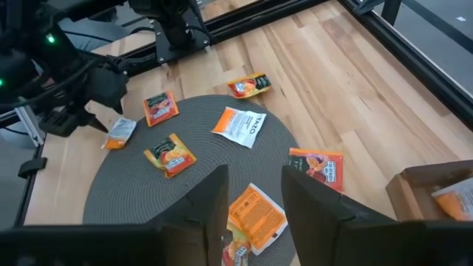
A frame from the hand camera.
1. What's the depth to the wooden holder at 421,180? In cm, please.
~27.1 cm
2. Looking at the wrist camera feed, what's the up/down separation between the wooden holder and the gripper's pointing line? In cm, please.
8.9 cm down
3. Figure out whether the grey disc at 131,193 lies left or right of the hand.
left
4. Quick one: fingertip distance to the packet at 170,155? In cm, please.
~32.7 cm
